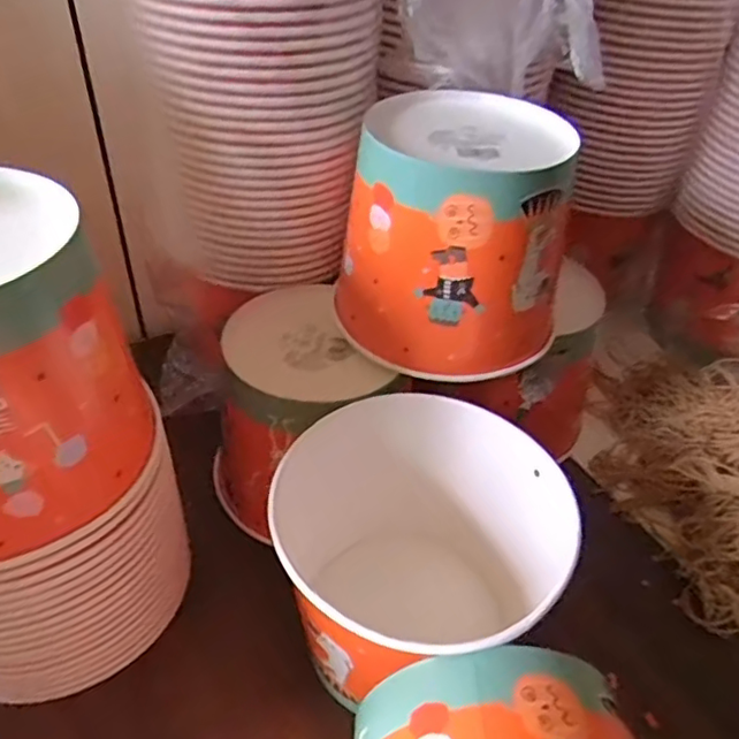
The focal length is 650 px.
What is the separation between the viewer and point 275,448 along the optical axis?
1.392 feet

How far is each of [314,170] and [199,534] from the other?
27.7cm

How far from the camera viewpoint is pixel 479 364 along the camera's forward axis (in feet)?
1.380

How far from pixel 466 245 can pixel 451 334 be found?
61 mm

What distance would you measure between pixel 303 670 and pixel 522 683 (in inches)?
6.50

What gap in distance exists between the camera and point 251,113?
412 millimetres

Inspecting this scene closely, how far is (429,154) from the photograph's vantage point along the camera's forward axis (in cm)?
39.0

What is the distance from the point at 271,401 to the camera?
41.3cm

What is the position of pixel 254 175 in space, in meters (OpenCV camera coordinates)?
(-0.077, -0.130, 0.437)

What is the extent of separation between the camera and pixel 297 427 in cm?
41.5

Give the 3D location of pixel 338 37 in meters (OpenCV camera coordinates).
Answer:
(-0.019, -0.206, 0.403)

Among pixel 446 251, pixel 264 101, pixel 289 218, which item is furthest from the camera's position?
pixel 289 218

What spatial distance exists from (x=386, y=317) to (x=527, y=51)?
18.8 cm

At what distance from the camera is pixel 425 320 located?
40.3cm

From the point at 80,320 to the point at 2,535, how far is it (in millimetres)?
107

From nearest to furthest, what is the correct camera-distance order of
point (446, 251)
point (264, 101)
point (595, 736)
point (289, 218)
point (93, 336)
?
point (595, 736), point (93, 336), point (446, 251), point (264, 101), point (289, 218)

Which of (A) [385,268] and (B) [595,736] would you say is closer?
(B) [595,736]

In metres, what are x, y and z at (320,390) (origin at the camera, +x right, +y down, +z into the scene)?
(-0.032, 0.014, 0.421)

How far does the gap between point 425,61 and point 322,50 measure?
6.9 cm

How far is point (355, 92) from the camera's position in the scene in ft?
1.413

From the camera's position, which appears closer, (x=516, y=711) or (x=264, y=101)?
(x=516, y=711)

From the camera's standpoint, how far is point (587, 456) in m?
0.574

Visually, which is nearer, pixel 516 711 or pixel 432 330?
pixel 516 711
